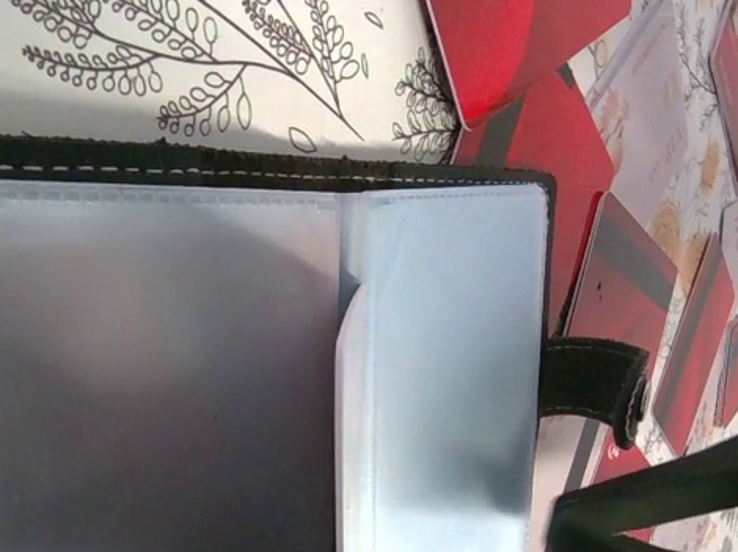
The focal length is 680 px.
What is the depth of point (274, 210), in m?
0.09
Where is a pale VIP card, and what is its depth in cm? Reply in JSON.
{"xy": [635, 98], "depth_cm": 19.9}
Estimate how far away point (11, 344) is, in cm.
6.9
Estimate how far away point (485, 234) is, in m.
0.13
